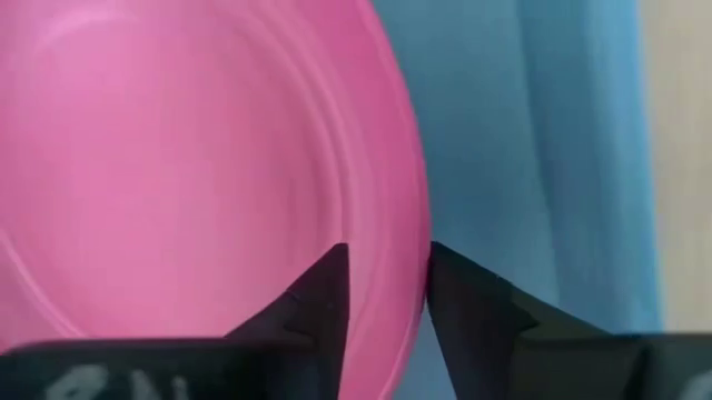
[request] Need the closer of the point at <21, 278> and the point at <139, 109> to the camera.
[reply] the point at <139, 109>
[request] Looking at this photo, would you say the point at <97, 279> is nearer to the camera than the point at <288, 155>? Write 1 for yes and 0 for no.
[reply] 0
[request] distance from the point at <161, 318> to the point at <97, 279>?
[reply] 3.9 cm
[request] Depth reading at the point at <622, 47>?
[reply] 10.0 cm
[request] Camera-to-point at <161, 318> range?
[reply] 17.0 cm
